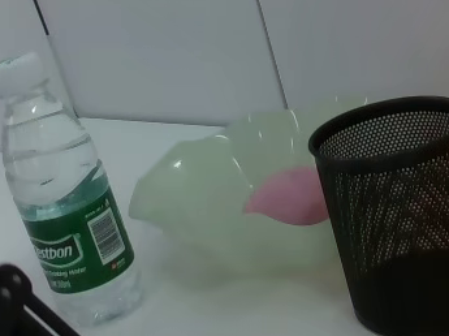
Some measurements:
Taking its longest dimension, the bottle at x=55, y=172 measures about 176 mm.
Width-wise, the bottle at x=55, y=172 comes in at 59 mm.
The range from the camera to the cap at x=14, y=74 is 472 mm.
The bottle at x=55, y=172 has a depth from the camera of 483 mm.
